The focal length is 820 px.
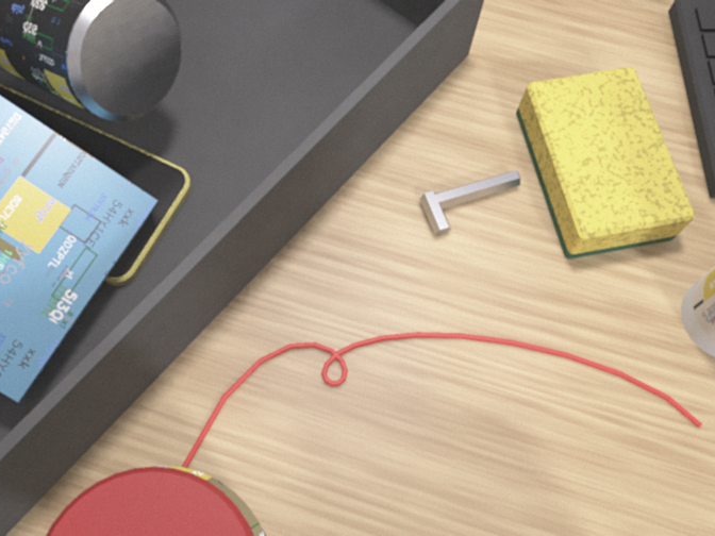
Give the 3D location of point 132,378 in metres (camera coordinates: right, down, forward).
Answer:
(-0.106, 0.052, 0.386)

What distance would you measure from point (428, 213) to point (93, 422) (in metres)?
0.205

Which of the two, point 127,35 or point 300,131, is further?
point 300,131

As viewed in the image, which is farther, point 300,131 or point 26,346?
point 300,131

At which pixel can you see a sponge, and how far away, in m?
(602, 163), 0.444 m

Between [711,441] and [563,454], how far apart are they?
0.245 ft

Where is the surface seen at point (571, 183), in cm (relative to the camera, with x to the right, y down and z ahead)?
(11.2, -4.4, 43.8)

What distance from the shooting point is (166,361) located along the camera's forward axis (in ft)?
1.344

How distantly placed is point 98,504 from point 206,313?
169mm

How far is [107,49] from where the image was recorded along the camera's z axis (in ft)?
1.250

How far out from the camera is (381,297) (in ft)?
1.440

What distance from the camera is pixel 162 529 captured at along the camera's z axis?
0.251 m

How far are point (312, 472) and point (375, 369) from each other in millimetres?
61

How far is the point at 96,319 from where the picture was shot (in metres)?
0.422

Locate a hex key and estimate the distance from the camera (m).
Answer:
(463, 195), 0.455 m

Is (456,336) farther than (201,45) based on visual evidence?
No

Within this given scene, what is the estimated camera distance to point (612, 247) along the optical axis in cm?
45.1

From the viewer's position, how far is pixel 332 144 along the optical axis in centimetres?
40.5

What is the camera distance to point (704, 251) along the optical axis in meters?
0.460
